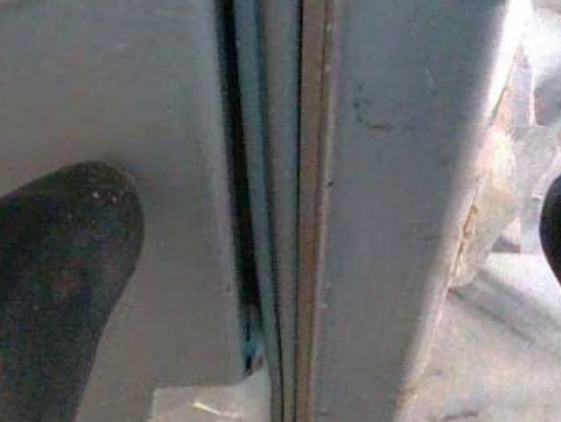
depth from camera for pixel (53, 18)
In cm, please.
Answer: About 8.4 cm.
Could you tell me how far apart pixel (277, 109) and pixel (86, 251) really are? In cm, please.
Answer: About 3.2 cm.
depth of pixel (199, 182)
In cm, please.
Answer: About 10.6 cm.
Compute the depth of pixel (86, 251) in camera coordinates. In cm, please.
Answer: About 8.3 cm.
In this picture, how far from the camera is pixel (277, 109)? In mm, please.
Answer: About 95 mm.
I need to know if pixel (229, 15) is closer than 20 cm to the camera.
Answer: Yes.
